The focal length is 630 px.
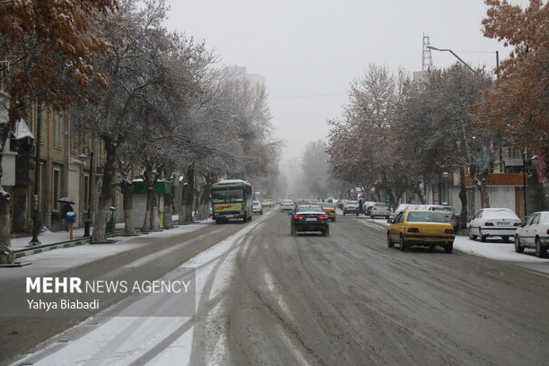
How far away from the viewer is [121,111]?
27.8 meters

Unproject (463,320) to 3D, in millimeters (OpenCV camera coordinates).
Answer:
(2768, 2019, 9233)

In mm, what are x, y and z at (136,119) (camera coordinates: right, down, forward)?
(-6300, -2893, 28814)

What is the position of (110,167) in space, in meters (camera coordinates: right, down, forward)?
(-7.32, -0.70, 28.17)

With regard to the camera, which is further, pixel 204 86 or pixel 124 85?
pixel 204 86

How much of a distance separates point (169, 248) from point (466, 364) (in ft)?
57.6

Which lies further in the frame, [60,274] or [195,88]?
[195,88]

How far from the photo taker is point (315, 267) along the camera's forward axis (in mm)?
16405

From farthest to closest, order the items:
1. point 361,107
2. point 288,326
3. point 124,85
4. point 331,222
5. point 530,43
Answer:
1. point 361,107
2. point 331,222
3. point 124,85
4. point 530,43
5. point 288,326

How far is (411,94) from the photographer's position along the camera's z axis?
4119cm

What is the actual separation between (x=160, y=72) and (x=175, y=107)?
6.20 feet

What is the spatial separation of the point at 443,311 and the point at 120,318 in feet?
16.4

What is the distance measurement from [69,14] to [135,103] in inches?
676

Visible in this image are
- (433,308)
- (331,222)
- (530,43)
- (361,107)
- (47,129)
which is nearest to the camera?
(433,308)

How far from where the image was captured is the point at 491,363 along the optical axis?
6.71 metres

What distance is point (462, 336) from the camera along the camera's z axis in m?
8.09

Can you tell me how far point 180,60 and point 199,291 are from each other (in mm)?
18378

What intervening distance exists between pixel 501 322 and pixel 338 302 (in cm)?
274

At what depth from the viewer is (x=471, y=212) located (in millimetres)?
57155

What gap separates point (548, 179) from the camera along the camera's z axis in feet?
88.9

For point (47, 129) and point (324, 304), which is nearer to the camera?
point (324, 304)

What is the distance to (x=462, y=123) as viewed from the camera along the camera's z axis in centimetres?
3469

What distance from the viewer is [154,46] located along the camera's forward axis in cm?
2668
